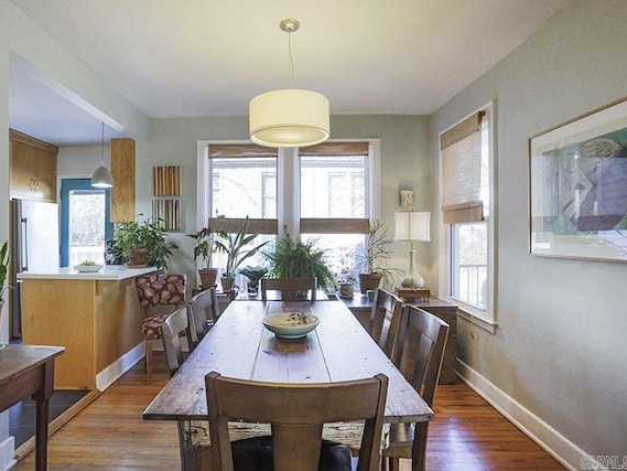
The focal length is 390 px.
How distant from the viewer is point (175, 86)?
3.28 metres

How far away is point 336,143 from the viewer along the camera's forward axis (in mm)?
4087

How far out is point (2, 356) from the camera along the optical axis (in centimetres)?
156

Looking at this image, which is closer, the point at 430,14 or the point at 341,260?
the point at 430,14

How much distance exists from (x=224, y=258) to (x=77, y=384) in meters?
1.71

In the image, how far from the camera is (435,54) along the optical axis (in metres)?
2.76

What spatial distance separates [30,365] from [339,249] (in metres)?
3.04

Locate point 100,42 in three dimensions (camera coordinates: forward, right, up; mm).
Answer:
(2524, -1410, 1277)

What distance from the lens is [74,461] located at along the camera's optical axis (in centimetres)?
212

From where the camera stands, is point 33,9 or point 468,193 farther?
point 468,193

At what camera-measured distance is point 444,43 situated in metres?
2.60

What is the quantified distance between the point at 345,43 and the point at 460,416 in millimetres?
2688

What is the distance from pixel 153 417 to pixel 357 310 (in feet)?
8.17

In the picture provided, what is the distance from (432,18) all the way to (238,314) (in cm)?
211

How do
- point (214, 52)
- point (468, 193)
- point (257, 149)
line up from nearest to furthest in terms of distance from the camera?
point (214, 52)
point (468, 193)
point (257, 149)

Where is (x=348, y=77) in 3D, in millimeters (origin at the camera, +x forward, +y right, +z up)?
(3143, 286, 1284)

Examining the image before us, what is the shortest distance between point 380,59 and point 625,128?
1.60 metres

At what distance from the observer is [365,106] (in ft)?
12.6

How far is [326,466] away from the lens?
4.09ft

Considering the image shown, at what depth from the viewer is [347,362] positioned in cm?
148

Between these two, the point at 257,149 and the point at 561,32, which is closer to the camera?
the point at 561,32

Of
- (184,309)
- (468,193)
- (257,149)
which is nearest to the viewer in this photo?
(184,309)

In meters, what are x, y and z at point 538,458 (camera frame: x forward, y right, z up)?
(2.23, 1.29, -1.27)
